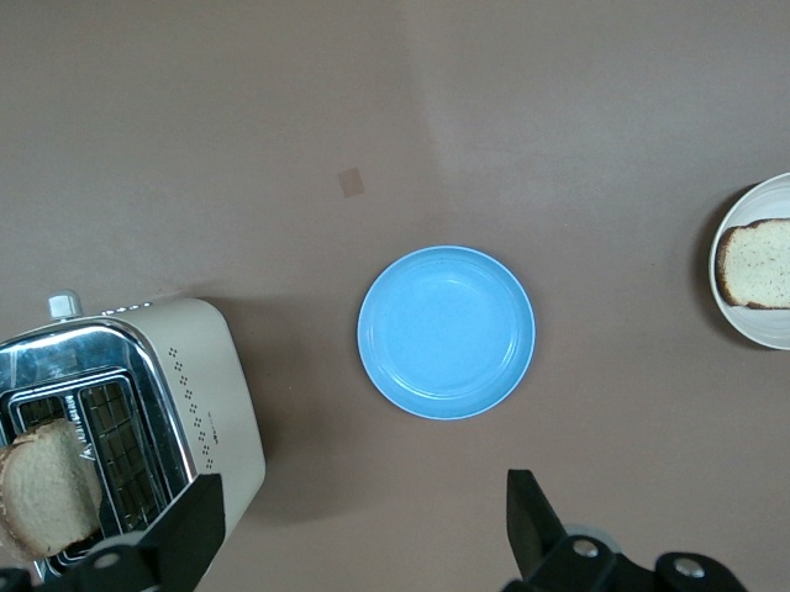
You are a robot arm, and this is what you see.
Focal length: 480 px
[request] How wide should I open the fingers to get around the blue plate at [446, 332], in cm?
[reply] 19.8
